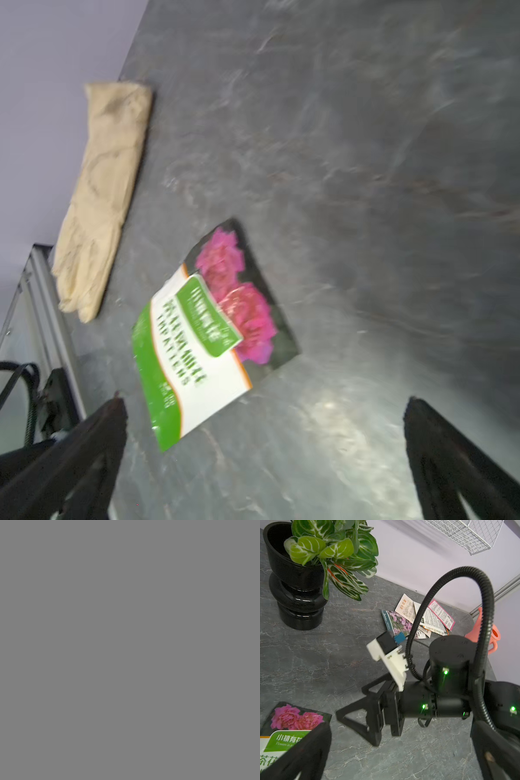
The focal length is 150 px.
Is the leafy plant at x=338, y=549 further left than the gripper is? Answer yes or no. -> Yes.
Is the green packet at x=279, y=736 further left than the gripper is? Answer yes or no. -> Yes.
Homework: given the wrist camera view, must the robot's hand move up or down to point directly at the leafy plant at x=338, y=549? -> up
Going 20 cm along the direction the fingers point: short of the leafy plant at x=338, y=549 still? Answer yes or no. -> No.
